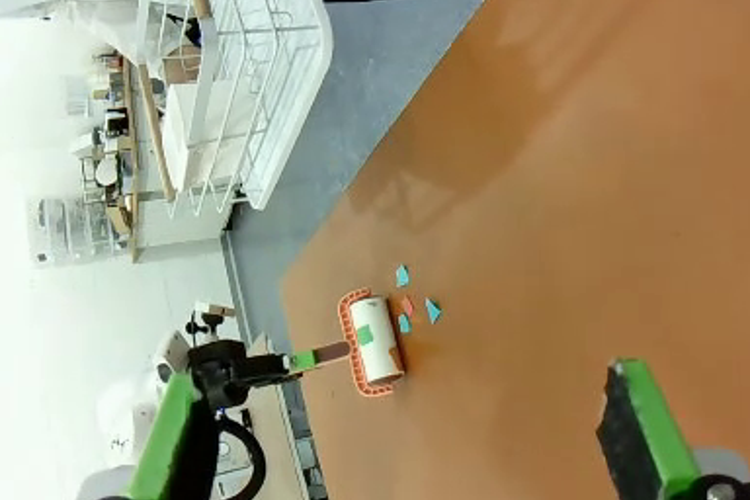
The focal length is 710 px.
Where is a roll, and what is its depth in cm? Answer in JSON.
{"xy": [370, 315], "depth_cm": 87.9}
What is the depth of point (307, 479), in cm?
190.5
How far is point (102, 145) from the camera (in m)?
3.520
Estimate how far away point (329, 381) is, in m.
1.206
